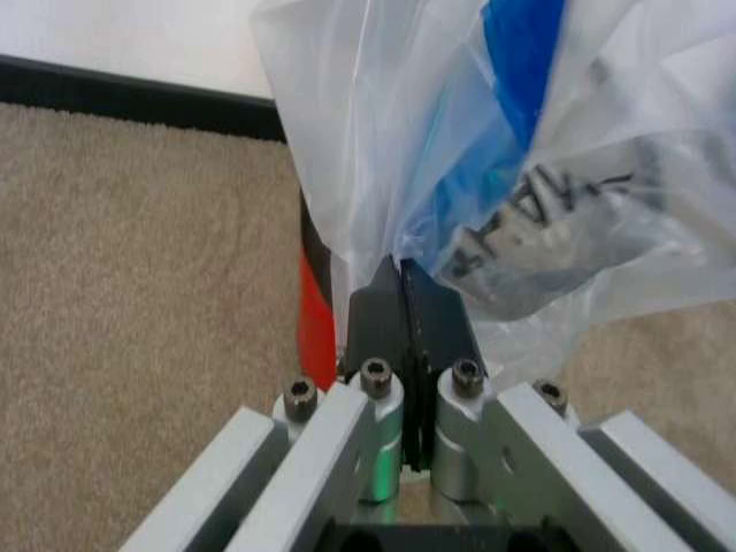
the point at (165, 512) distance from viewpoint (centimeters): 6.1
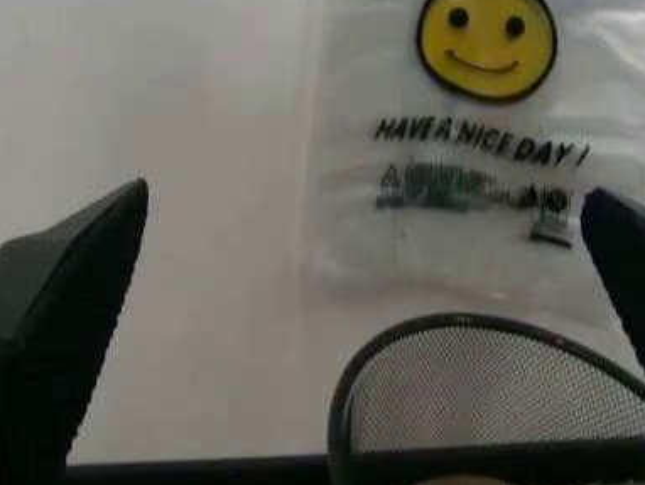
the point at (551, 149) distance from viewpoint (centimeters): 47.3
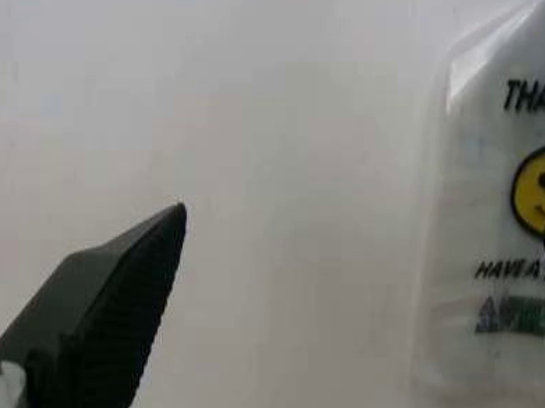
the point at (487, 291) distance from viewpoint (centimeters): 50.2
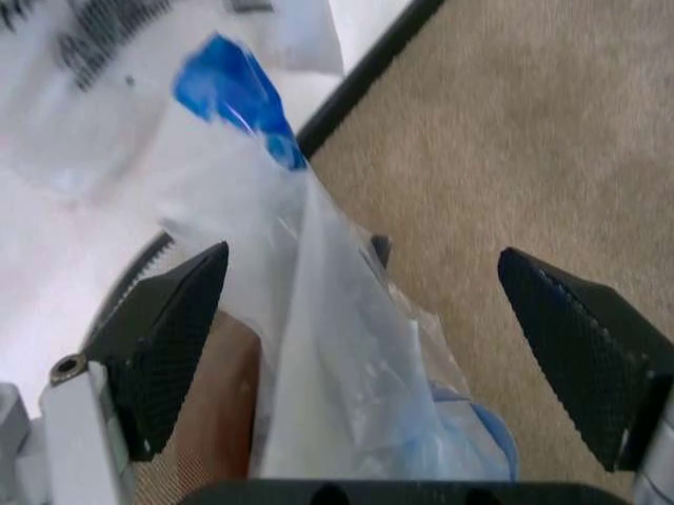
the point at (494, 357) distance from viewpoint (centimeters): 41.6
